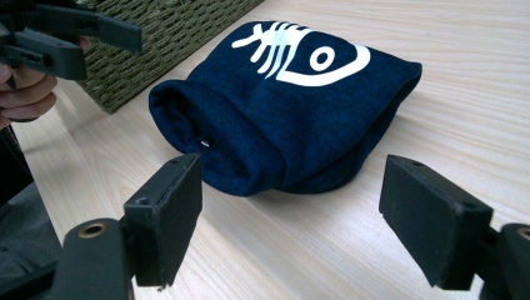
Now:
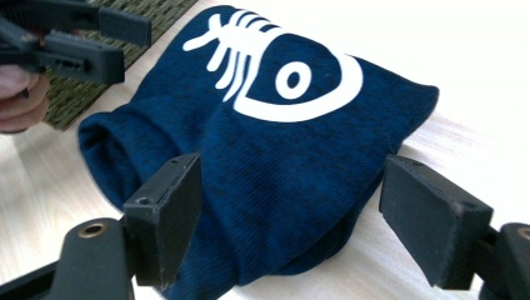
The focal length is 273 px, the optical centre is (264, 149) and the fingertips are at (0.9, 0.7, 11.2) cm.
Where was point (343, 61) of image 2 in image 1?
[357, 46]
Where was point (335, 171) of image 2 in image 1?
[353, 109]
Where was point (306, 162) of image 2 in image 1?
[330, 108]
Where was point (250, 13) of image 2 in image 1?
[286, 22]
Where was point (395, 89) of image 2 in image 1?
[392, 62]
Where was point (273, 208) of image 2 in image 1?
[307, 135]
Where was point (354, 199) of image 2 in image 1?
[367, 126]
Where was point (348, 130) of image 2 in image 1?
[361, 85]
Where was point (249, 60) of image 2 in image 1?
[288, 48]
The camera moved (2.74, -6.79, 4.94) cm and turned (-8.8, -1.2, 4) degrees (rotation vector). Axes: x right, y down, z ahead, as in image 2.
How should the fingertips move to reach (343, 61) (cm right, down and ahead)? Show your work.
Match in image 1: (357, 46)
Lens distortion: small
With the camera's turn undone = (357, 46) rotated by (8.8, 1.2, -4) degrees = (361, -14)
Disparity in y = -14 - 61 = -75 px
Pixels from centre = -14 - 149 = -163 px
Depth = (focal length * move down - pixels from centre * move ahead) / disparity = (273 * (-6.79) - (-163) * 4.94) / (-75) = (-1853.67 - (-805.22)) / (-75) = -1048.45 / (-75) = 14.0 cm
Right of the camera = (x - centre x) * depth / focal length = (343 - 264) * 14.0 / 273 = 4.1 cm
Down from the camera = (y - centre y) * depth / focal length = (61 - 149) * 14.0 / 273 = -4.5 cm
From the fingertips = (right, down, depth) - fingertips = (4.1, -4.5, 14.0) - (0.9, 0.7, 11.2) = (3.2, -5.2, 2.8) cm
Would closing now pinch that exact spot? no
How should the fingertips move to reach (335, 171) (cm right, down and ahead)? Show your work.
Match in image 1: (353, 109)
Lens distortion: small
With the camera's turn undone = (353, 109) rotated by (8.8, 1.2, -4) degrees = (358, 58)
Disparity in y = 58 - 171 = -113 px
Pixels from centre = 58 - 149 = -91 px
Depth = (focal length * move down - pixels from centre * move ahead) / disparity = (273 * (-6.79) - (-91) * 4.94) / (-113) = (-1853.67 - (-449.54)) / (-113) = -1404.13 / (-113) = 12.4 cm
Right of the camera = (x - centre x) * depth / focal length = (335 - 264) * 12.4 / 273 = 3.2 cm
Down from the camera = (y - centre y) * depth / focal length = (171 - 149) * 12.4 / 273 = 1.0 cm
From the fingertips = (right, down, depth) - fingertips = (3.2, 1.0, 12.4) - (0.9, 0.7, 11.2) = (2.3, 0.3, 1.2) cm
Would closing now pinch that exact spot? maybe
